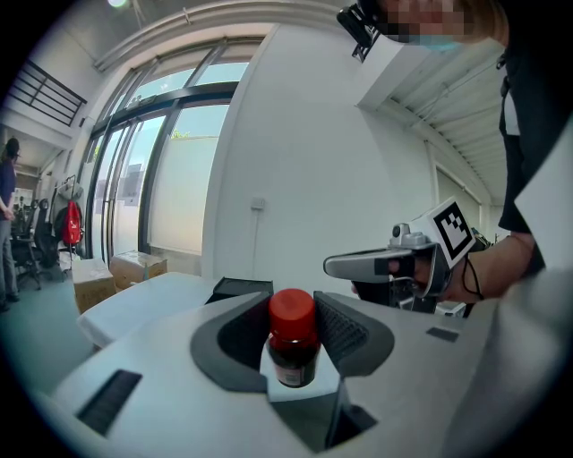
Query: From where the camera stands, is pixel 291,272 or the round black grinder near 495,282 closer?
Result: not in view
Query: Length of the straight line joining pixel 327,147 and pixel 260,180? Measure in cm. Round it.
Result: 61 centimeters
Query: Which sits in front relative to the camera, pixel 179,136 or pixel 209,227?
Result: pixel 209,227
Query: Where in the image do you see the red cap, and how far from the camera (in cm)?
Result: 292,333, 8 centimeters
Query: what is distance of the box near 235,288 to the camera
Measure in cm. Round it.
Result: 54 centimeters
